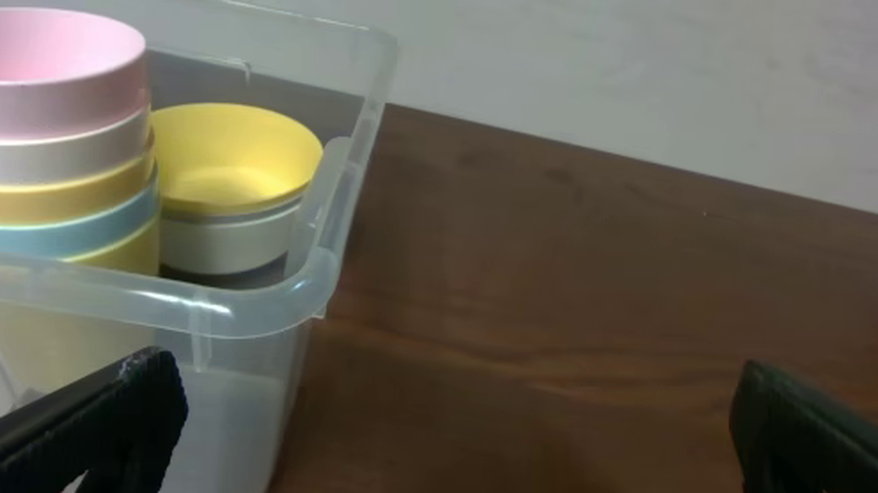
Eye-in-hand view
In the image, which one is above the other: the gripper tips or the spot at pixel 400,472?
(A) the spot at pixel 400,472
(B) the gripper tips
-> (B) the gripper tips
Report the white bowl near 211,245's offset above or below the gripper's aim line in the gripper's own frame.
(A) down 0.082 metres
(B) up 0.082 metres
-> (A) down 0.082 metres
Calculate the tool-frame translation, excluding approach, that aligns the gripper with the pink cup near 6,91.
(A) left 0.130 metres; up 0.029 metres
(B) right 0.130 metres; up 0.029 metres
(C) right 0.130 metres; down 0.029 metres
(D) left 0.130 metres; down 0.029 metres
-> (A) left 0.130 metres; up 0.029 metres
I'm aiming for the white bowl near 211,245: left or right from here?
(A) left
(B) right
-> (A) left
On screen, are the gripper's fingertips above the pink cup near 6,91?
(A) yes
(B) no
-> (B) no
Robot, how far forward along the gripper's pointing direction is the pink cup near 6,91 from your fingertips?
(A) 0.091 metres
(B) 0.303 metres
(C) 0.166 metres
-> (A) 0.091 metres
